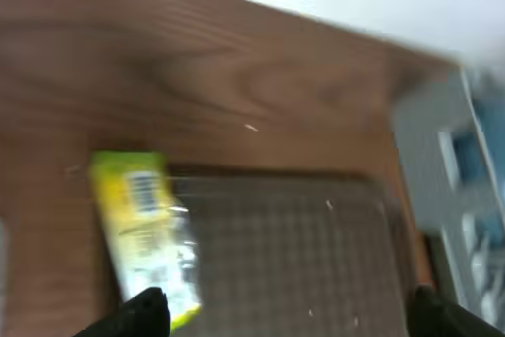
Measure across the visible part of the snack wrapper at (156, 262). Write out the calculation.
Physical size ≈ 13.1 cm
Edge pixels: (127, 152), (174, 330)
Size in pixels = √((174 − 127)² + (330 − 152)²) = 184 px
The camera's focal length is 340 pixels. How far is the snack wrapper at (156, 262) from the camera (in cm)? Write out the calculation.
Depth = focal length × physical size / size in pixels = 340 × 13.1 / 184 = 24.2 cm
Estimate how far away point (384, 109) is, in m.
0.432
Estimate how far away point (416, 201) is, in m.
0.399
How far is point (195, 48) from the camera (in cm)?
32.0
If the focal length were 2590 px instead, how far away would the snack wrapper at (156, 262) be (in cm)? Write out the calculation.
Depth = focal length × physical size / size in pixels = 2590 × 13.1 / 184 = 184.4 cm
